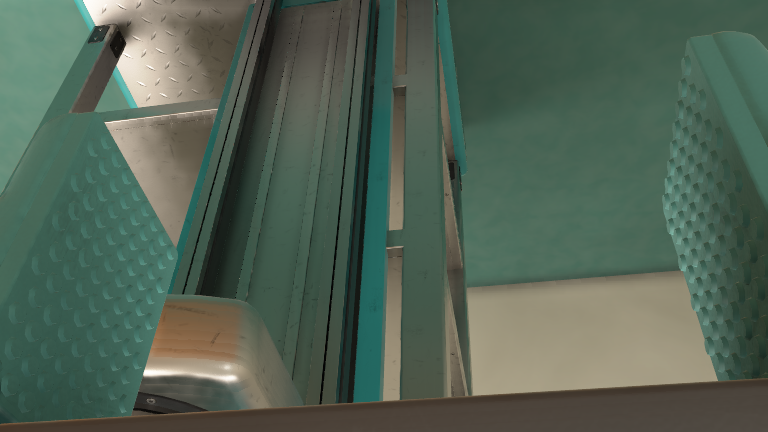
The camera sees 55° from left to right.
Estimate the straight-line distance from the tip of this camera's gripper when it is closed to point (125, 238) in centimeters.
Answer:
4.9

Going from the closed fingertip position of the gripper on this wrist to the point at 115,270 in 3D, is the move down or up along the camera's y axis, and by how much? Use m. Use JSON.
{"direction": "down", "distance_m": 0.019}

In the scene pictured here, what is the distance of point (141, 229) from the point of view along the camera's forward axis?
135 millimetres

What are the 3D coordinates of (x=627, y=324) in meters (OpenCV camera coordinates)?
(0.548, 0.244, 1.655)

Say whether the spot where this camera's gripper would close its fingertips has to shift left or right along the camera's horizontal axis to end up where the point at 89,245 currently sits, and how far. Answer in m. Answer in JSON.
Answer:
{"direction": "left", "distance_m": 0.049}

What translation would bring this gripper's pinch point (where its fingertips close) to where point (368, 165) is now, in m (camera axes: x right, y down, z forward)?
(-0.019, -0.045, 0.668)

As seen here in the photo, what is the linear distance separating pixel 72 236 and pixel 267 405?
0.305 meters

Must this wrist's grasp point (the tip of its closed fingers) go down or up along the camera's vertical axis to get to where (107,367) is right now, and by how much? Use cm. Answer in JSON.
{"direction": "down", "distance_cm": 3.4}

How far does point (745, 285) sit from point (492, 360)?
1599 mm

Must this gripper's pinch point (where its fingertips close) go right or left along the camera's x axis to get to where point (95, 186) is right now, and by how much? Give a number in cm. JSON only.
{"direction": "left", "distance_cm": 4.9}

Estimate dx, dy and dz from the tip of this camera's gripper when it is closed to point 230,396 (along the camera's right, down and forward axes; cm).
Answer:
(-8.1, 10.3, 25.0)

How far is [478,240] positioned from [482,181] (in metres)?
0.186

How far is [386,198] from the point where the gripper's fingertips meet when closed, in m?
0.624

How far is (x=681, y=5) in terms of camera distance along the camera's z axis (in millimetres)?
1234

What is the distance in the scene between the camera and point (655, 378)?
61.14 inches

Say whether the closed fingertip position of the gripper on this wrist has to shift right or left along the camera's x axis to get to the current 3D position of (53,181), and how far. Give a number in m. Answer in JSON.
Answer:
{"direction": "left", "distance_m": 0.052}

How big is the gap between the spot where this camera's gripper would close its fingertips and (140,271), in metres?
0.050

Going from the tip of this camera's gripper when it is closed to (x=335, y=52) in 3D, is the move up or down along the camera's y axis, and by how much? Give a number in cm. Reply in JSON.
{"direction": "up", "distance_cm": 20.4}

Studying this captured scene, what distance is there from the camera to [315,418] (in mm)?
68

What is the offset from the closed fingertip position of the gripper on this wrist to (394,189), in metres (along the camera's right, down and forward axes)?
(0.013, -0.027, 0.888)
